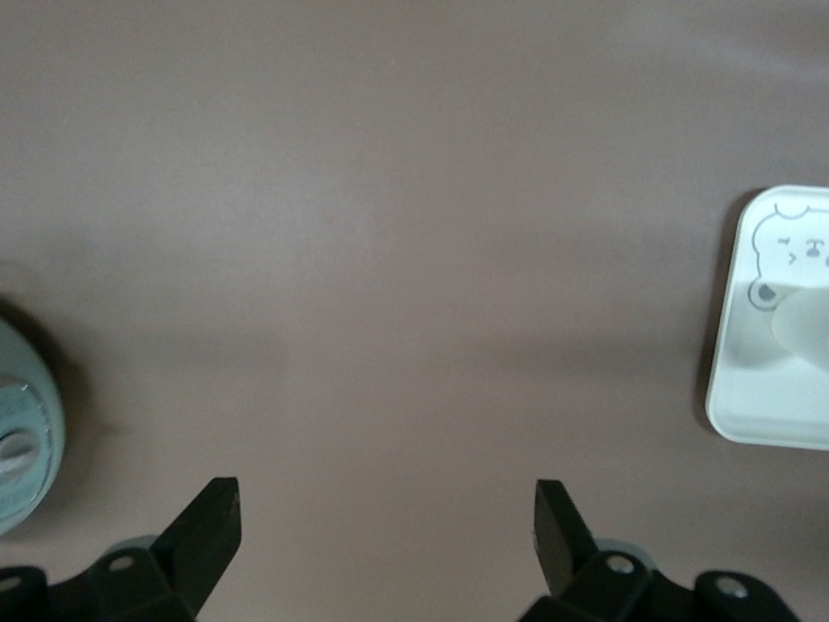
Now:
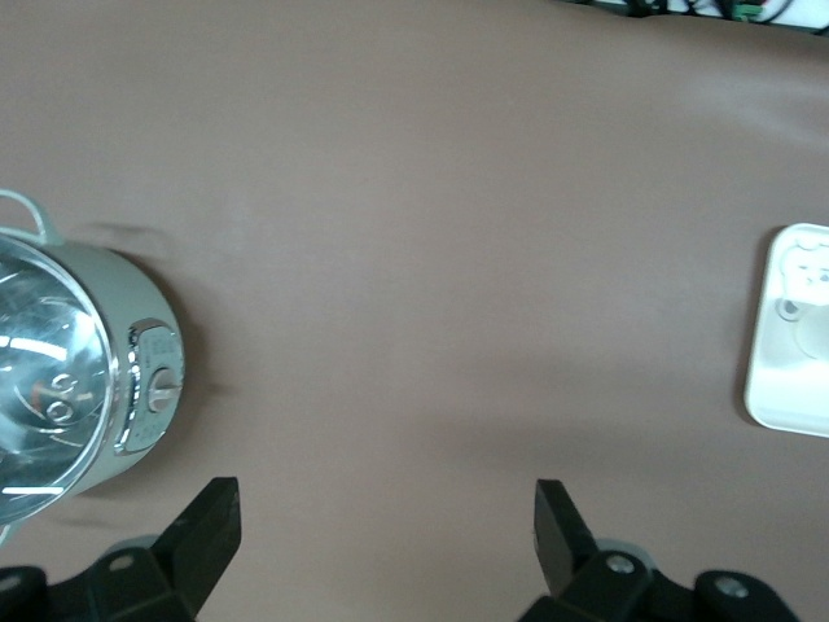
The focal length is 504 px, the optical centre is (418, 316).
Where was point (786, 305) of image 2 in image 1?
[761, 289]
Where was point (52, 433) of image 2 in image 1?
out of view
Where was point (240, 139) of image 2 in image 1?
[81, 146]
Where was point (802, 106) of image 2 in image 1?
[787, 21]
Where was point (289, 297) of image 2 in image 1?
[166, 325]
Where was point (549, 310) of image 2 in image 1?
[463, 318]
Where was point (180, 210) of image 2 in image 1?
[32, 237]
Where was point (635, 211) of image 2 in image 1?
[562, 188]
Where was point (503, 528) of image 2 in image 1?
[430, 557]
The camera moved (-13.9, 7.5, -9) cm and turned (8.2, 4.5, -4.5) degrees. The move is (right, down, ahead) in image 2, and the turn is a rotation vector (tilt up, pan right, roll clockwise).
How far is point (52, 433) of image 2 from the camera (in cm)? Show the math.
Same point in image 1: out of view, so can't triangulate
Depth by eye ≈ 46.0 cm
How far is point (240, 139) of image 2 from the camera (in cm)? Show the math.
Same point in image 1: (81, 146)
Lens distortion: small
Without the rotation = (81, 146) rotated by (-8.2, -4.5, 4.5) degrees = (49, 189)
Shift in x = 49 − 240 = -191 px
Pixels from centre = 49 − 418 = -369 px
Depth = (focal length × move right − pixels from centre × move ahead) ÷ shift = (504 × (-13.9) − (-369) × (-9)) ÷ (-191) = (-7005.6 − 3321) ÷ (-191) = -10326.6 ÷ (-191) = 54.1 cm
